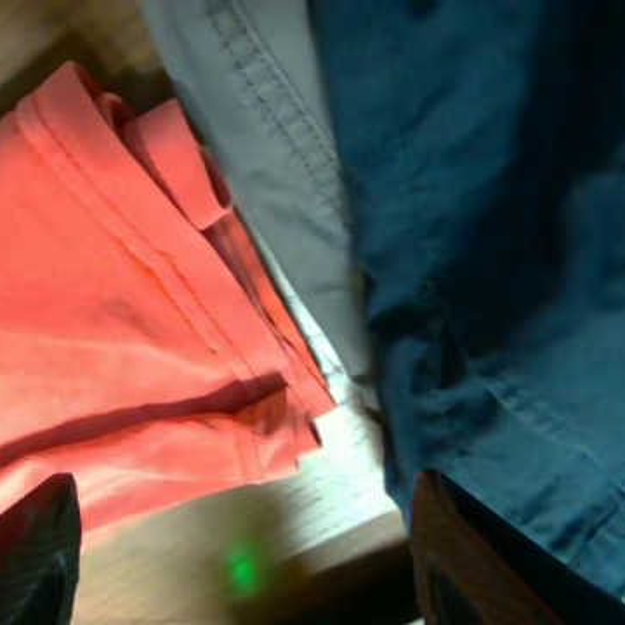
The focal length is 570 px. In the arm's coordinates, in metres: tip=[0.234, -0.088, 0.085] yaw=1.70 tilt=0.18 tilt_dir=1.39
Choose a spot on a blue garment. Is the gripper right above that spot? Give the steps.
Blue garment: at (559, 242)
Going straight down, the gripper lands at: (196, 301)
Error right in the image ≈ 0.089 m
Error up in the image ≈ 0.026 m
Image right, in the arm's axes = (cos(yaw), sin(yaw)) = (cos(1.70), sin(1.70)) = (-0.129, 0.992)
Image up, in the arm's axes = (-sin(yaw), cos(yaw)) = (-0.992, -0.129)
Move = error right × image right + error up × image up = 0.089 × (-0.129, 0.992) + 0.026 × (-0.992, -0.129) = (-0.037, 0.085) m
Goal = tip + move = (0.234, -0.088) + (-0.037, 0.085) = (0.197, -0.003) m
Length of the move = √((-0.037)² + 0.085²) = 0.093 m
Lined up (within 0.02 m)? 0.093 ≥ 0.02, so no
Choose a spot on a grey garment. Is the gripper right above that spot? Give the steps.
Grey garment: at (264, 155)
Going straight down, the gripper lands at: (196, 301)
Error right in the image ≈ 0.021 m
Error up in the image ≈ 0.041 m
Image right, in the arm's axes = (cos(yaw), sin(yaw)) = (cos(1.70), sin(1.70)) = (-0.129, 0.992)
Image up, in the arm's axes = (-sin(yaw), cos(yaw)) = (-0.992, -0.129)
Move = error right × image right + error up × image up = 0.021 × (-0.129, 0.992) + 0.041 × (-0.992, -0.129) = (-0.043, 0.016) m
Goal = tip + move = (0.234, -0.088) + (-0.043, 0.016) = (0.191, -0.072) m
Length of the move = √((-0.043)² + 0.016²) = 0.046 m
Lined up (within 0.02 m)? 0.046 ≥ 0.02, so no
